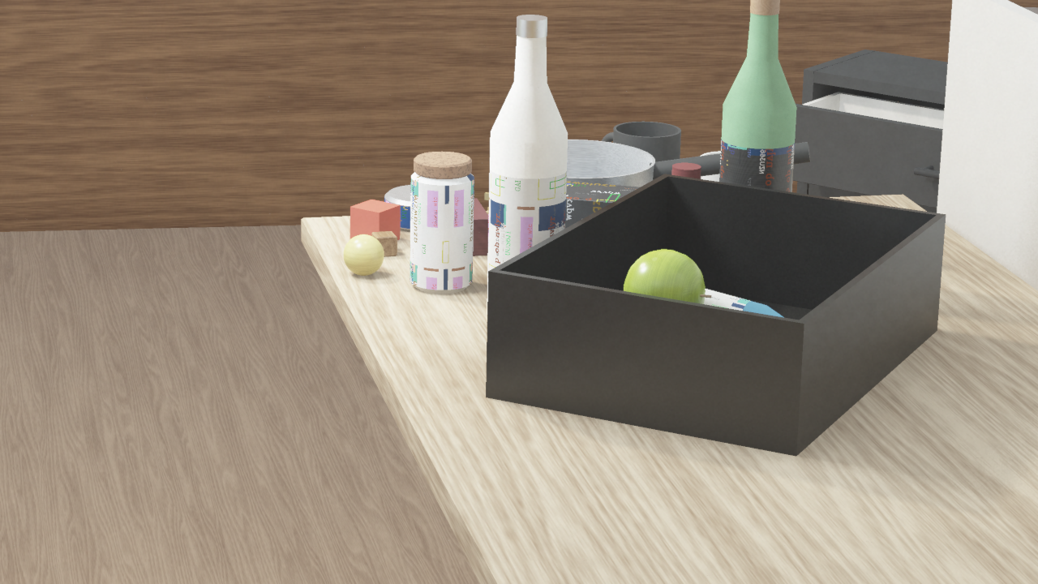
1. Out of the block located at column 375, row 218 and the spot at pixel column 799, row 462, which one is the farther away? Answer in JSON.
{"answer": "block located at column 375, row 218"}
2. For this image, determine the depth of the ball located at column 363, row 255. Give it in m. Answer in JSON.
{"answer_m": 2.66}
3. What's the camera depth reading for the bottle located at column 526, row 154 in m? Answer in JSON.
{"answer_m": 2.48}
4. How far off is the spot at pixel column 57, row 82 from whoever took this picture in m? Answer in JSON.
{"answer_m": 5.43}
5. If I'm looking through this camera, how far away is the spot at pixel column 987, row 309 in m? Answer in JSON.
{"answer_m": 2.62}
